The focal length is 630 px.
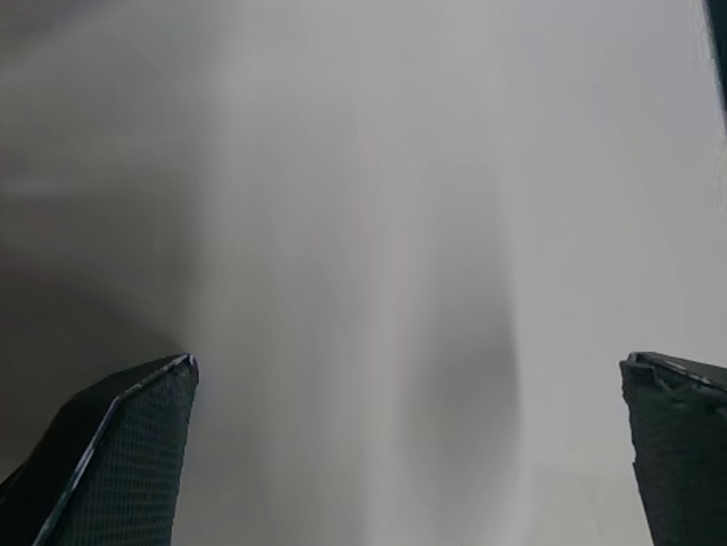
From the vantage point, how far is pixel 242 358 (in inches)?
4.06

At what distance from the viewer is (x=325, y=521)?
0.10m

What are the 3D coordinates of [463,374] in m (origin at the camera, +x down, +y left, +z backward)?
(0.020, -0.019, -0.119)

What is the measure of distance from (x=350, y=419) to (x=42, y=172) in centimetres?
6.4

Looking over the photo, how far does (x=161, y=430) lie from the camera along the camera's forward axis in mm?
83

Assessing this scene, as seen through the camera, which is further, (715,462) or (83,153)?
(83,153)

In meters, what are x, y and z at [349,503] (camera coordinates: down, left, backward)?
(0.039, 0.002, -0.103)

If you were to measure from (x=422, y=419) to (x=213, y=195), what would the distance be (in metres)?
0.06

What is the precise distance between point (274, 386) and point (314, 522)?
0.076ft

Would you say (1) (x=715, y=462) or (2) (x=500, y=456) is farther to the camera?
(2) (x=500, y=456)

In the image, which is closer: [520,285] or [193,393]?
[193,393]

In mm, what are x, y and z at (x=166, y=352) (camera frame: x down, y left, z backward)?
(13, 31, -98)

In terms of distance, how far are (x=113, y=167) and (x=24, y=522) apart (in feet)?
0.20

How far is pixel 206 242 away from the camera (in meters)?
0.11

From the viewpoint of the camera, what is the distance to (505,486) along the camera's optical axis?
11.5 cm

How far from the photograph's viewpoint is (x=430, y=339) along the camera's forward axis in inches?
4.69

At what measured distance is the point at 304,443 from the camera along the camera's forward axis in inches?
4.06

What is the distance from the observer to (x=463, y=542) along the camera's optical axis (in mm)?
109

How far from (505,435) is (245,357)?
52 mm

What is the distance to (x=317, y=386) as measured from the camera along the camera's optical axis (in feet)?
0.35
